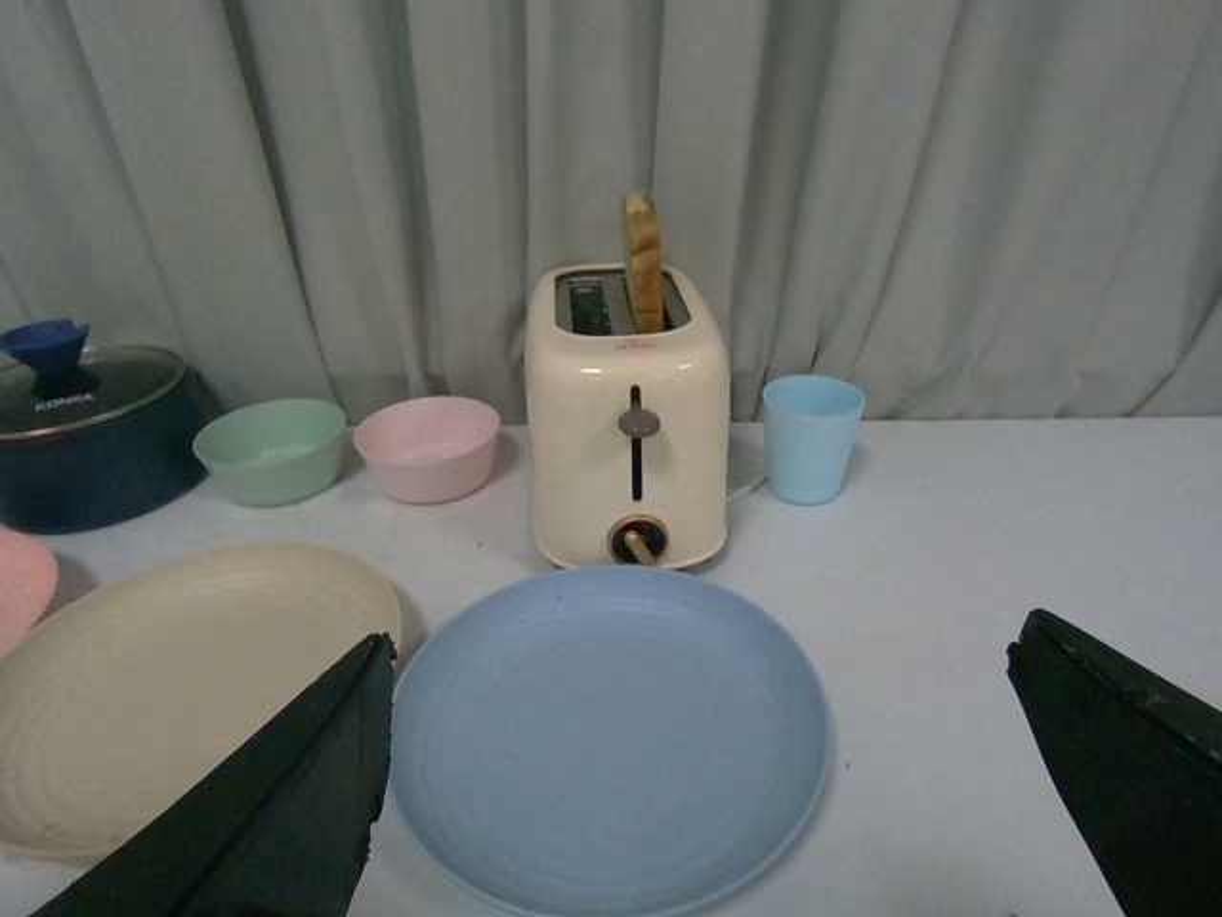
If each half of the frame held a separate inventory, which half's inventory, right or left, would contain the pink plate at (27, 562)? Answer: left
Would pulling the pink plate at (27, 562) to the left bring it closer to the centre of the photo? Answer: no
